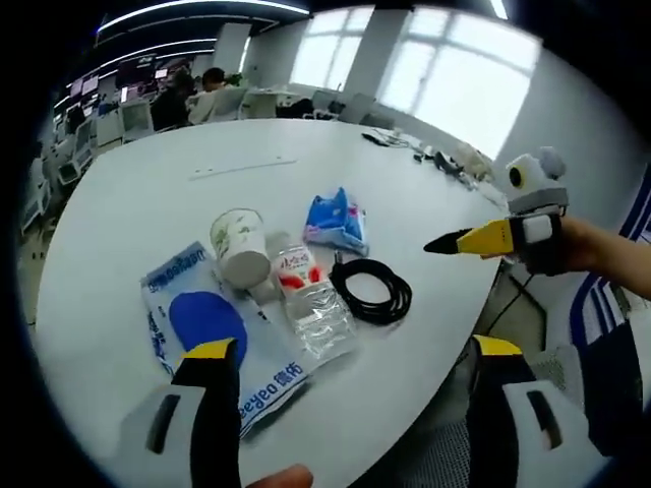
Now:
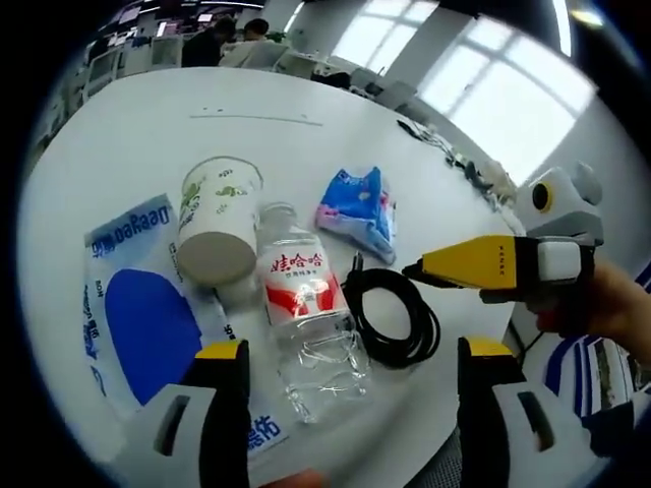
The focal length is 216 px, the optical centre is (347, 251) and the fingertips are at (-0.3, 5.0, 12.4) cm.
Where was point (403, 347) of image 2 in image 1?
[387, 309]
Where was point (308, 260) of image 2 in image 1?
[300, 258]
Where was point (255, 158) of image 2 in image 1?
[252, 203]
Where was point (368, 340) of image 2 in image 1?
[355, 308]
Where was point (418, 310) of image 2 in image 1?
[393, 282]
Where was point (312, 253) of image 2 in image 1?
[302, 254]
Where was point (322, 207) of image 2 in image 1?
[307, 227]
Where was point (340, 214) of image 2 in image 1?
[320, 228]
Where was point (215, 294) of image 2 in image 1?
[248, 294]
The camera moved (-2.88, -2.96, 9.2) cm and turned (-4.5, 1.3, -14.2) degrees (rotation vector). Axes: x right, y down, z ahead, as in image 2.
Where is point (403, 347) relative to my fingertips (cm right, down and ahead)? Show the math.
Match in image 1: (387, 309)
Lens distortion: too large to triangulate
Depth ≈ 18.1 cm
Right of the camera ≈ 5.2 cm
Down from the camera ≈ 8.9 cm
Offset = (right, down, depth) - fingertips = (5.2, 8.9, 18.1) - (-0.3, 5.0, 12.4) = (5.5, 3.9, 5.7) cm
Would the fingertips close on that exact spot? no
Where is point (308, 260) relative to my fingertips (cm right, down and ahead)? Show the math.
Match in image 1: (300, 258)
Lens distortion: small
With the camera's turn undone = (300, 258) rotated by (4.5, -1.3, 14.2) degrees = (297, 229)
Disparity in y = 229 - 260 = -31 px
Pixels from centre = 229 - 251 = -22 px
Depth = (focal length * move down - pixels from centre * move ahead) / disparity = (216 * (-2.96) - (-22) * 9.2) / (-31) = (-639.36 - (-202.4)) / (-31) = -436.96 / (-31) = 14.1 cm
Right of the camera = (x - centre x) * depth / focal length = (308 - 347) * 14.1 / 216 = -2.5 cm
Down from the camera = (y - centre y) * depth / focal length = (260 - 251) * 14.1 / 216 = 0.6 cm
Offset = (right, down, depth) - fingertips = (-2.5, 0.6, 14.1) - (-0.3, 5.0, 12.4) = (-2.2, -4.4, 1.7) cm
Would the fingertips close on that exact spot? no
